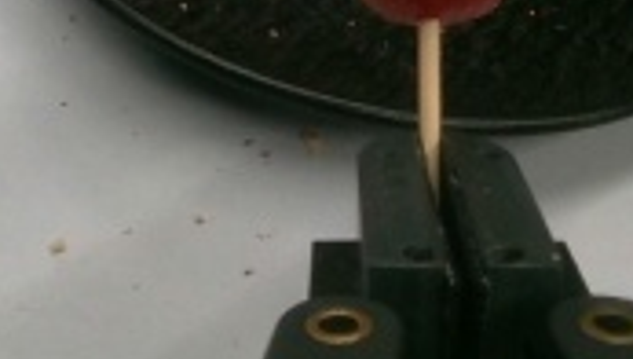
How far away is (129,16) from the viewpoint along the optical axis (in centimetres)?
15.7

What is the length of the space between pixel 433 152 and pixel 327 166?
7.3 cm

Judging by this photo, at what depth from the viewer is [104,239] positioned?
0.509 ft

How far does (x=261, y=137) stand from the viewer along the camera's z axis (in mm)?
174

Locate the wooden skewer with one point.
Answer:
(426, 108)

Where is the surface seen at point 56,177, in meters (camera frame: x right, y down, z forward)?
(-0.052, 0.000, 0.161)

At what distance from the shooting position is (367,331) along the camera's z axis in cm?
7.1

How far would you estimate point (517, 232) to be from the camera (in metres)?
0.08

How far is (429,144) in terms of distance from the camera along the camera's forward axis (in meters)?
0.10

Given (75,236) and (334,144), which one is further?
(334,144)

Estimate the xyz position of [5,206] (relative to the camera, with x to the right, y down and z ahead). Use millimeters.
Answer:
(-60, 5, 156)

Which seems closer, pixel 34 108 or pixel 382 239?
pixel 382 239

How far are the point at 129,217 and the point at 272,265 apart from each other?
0.03m

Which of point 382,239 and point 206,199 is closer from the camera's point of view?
point 382,239

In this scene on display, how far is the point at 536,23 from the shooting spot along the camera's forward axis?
0.19 m

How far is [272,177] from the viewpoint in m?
0.17

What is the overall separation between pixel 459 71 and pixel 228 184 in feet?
0.18

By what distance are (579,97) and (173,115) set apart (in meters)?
0.09
